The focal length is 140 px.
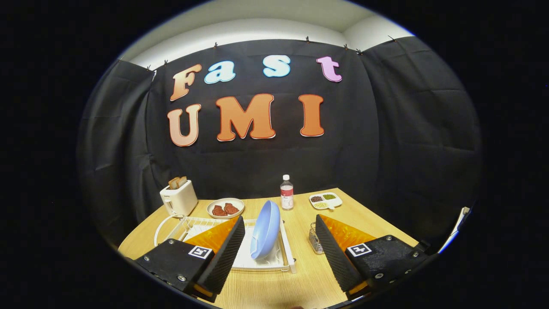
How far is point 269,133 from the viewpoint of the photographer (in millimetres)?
781

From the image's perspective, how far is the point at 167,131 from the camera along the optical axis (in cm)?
71.4

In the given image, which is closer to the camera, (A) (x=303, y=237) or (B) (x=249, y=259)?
(B) (x=249, y=259)

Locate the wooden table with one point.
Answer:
[309,274]

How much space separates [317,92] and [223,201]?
3.009ft

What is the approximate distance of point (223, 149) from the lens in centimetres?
77.9

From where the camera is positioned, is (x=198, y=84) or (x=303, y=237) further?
(x=198, y=84)

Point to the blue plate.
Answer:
[266,229]

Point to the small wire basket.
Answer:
[316, 238]

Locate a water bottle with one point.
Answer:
[287,192]

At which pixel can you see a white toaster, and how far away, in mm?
(179, 198), 483 mm

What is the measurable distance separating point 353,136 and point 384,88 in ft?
1.65

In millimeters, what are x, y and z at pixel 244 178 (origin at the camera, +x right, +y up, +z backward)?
(-207, -128, -821)

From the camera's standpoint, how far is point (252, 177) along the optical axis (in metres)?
0.82

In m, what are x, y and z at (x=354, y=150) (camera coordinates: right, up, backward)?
(0.506, 0.074, -0.835)

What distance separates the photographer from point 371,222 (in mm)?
417

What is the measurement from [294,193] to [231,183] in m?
0.40

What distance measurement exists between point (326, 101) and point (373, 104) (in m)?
0.39

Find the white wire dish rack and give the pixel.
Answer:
(239, 246)

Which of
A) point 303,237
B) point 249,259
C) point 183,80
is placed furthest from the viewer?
point 183,80

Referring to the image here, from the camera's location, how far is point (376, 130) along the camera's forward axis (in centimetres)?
81.3

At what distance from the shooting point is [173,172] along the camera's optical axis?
0.77 metres

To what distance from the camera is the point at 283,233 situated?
0.991 ft
